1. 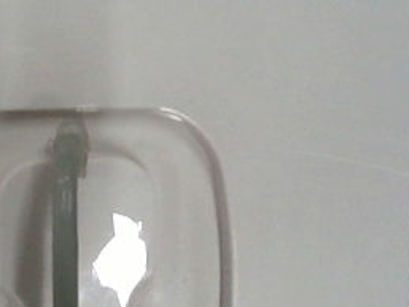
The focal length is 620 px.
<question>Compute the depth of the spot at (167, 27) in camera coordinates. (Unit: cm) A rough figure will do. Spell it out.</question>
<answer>nineteen centimetres</answer>
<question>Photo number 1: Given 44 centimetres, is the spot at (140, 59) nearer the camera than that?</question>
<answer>yep</answer>
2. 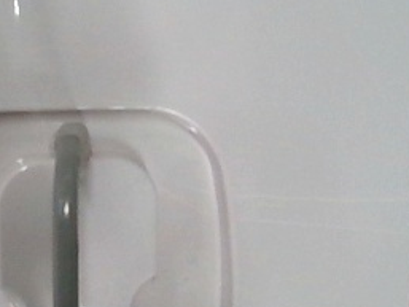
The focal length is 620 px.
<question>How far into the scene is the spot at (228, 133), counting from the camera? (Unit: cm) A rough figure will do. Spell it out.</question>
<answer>twenty-one centimetres</answer>
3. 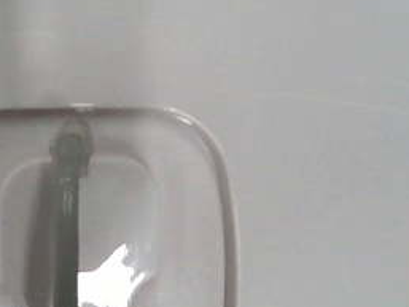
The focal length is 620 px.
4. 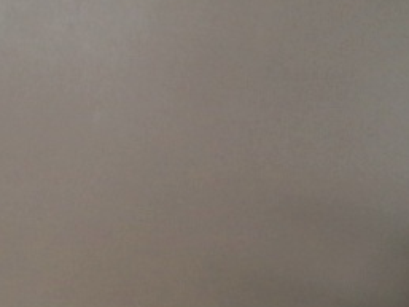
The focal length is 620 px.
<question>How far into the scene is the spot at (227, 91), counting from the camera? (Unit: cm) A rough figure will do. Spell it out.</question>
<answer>sixty centimetres</answer>
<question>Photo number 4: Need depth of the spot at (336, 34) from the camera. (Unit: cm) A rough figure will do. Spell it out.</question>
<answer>sixty centimetres</answer>
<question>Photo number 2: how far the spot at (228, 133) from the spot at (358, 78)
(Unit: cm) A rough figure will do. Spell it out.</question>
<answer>five centimetres</answer>
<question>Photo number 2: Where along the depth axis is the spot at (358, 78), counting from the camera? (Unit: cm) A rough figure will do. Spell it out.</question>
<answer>twenty-one centimetres</answer>
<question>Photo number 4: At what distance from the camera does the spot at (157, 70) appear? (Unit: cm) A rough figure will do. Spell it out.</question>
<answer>sixty centimetres</answer>
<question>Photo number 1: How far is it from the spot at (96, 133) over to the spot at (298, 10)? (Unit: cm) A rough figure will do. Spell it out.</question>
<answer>seven centimetres</answer>
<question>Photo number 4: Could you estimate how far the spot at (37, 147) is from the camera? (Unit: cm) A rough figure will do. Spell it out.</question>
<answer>sixty-one centimetres</answer>
